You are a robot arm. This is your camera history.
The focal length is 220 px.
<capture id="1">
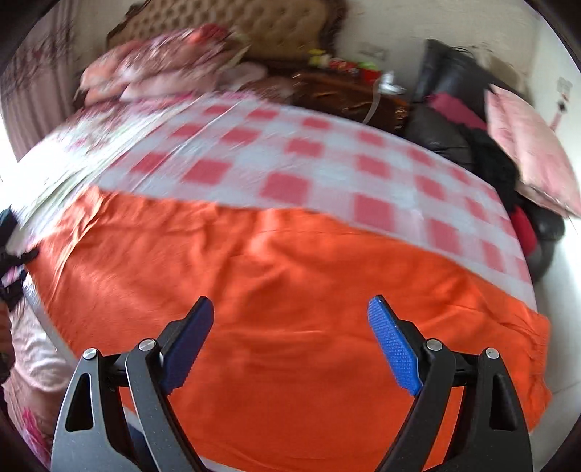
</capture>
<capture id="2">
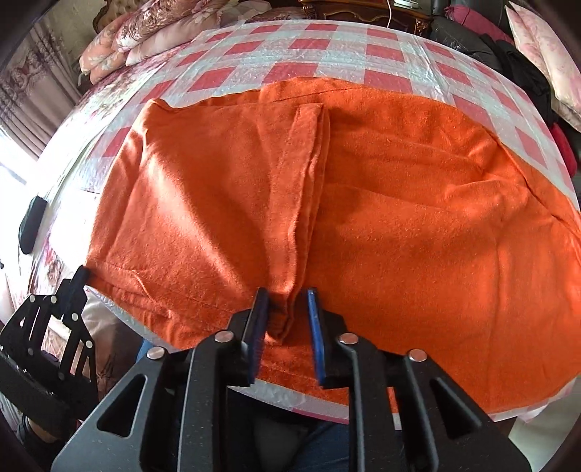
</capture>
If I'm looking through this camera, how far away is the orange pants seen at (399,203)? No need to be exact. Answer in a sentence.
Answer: The estimated depth of the orange pants seen at (399,203) from the camera is 0.14 m.
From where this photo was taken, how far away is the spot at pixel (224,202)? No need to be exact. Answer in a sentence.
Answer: From where the picture was taken, the spot at pixel (224,202) is about 0.15 m away.
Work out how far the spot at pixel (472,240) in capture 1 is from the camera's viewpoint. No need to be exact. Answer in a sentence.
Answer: Along the camera's viewing axis, the spot at pixel (472,240) in capture 1 is 0.27 m out.
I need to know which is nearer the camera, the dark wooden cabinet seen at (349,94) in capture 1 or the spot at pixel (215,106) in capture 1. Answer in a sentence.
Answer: Of the dark wooden cabinet seen at (349,94) in capture 1 and the spot at pixel (215,106) in capture 1, the lower depth value goes to the spot at pixel (215,106) in capture 1.
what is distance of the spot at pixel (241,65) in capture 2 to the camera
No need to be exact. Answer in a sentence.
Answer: The range from the camera to the spot at pixel (241,65) in capture 2 is 0.24 m.
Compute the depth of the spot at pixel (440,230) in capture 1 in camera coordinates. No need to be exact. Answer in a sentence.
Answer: The camera depth at the spot at pixel (440,230) in capture 1 is 0.27 m.
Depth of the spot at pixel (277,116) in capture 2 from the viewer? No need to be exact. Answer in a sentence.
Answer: The camera is separated from the spot at pixel (277,116) in capture 2 by 0.17 m.
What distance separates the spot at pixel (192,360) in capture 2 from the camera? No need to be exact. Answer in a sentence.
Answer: The distance between the lens and the spot at pixel (192,360) in capture 2 is 0.06 m.
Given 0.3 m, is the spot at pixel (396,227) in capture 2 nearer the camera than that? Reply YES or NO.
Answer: YES
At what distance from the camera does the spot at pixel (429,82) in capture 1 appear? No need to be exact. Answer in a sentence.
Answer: The distance between the lens and the spot at pixel (429,82) in capture 1 is 0.77 m.
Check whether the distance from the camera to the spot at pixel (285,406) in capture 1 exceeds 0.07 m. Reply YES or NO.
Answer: YES
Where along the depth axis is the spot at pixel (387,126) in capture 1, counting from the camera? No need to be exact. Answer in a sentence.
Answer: The spot at pixel (387,126) in capture 1 has a depth from the camera of 0.92 m.
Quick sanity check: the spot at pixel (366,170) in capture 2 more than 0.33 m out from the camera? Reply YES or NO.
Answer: NO
